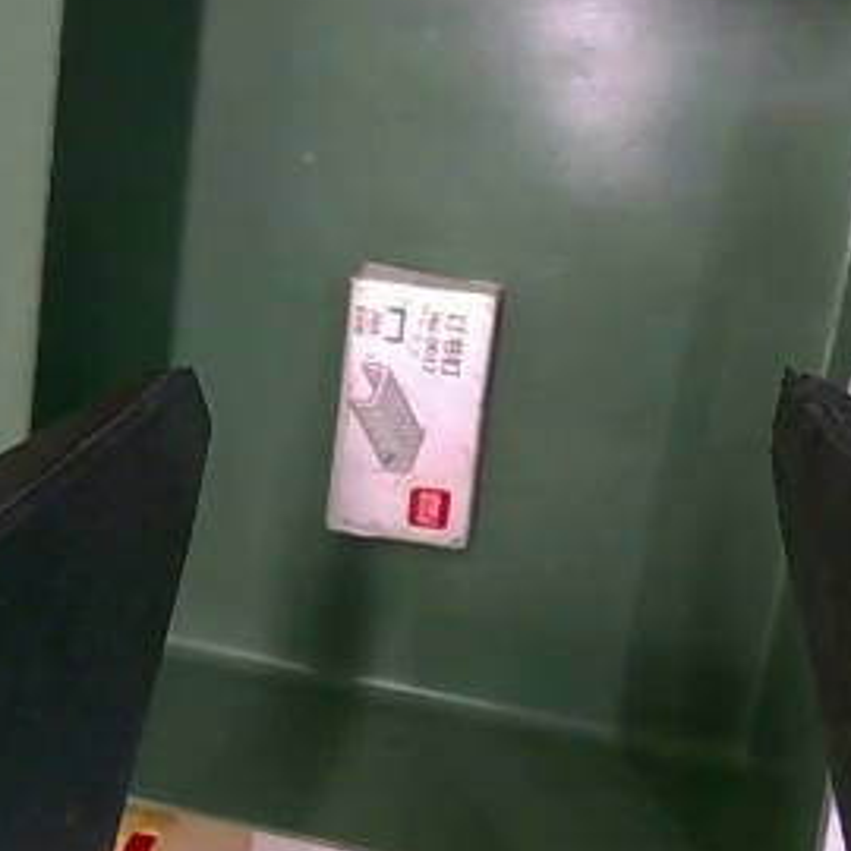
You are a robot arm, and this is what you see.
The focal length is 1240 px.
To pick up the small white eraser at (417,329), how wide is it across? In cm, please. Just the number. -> 2.9
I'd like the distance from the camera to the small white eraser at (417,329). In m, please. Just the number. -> 0.251
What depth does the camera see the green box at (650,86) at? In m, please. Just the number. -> 0.261
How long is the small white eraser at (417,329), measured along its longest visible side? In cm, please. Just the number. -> 5.5
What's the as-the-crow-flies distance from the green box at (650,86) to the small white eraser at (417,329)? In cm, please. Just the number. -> 7.1
